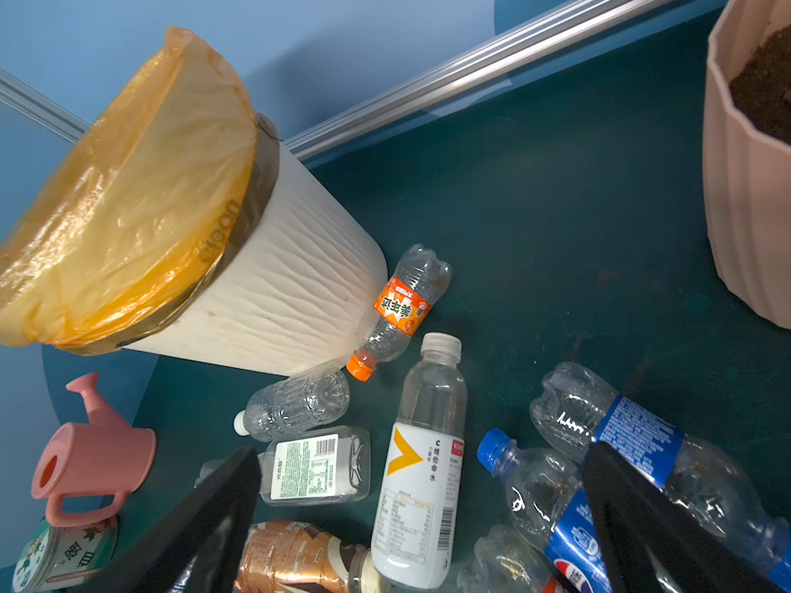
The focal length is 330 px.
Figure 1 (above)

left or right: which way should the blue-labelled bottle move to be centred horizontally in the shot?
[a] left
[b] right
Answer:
[a] left
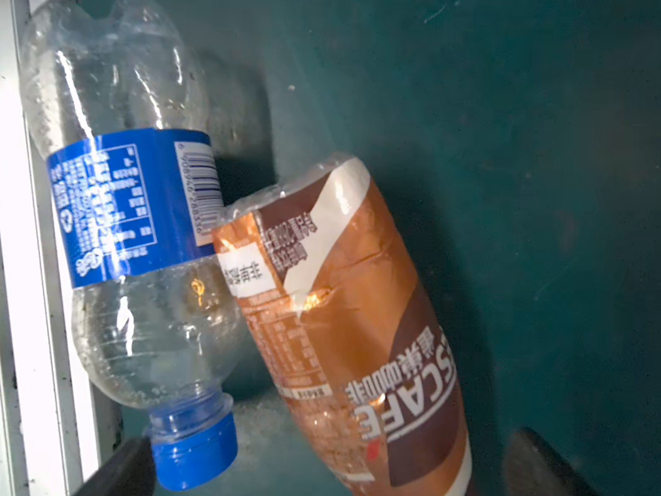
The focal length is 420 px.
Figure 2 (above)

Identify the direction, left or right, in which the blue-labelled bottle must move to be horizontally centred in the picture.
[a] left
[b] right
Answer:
[b] right
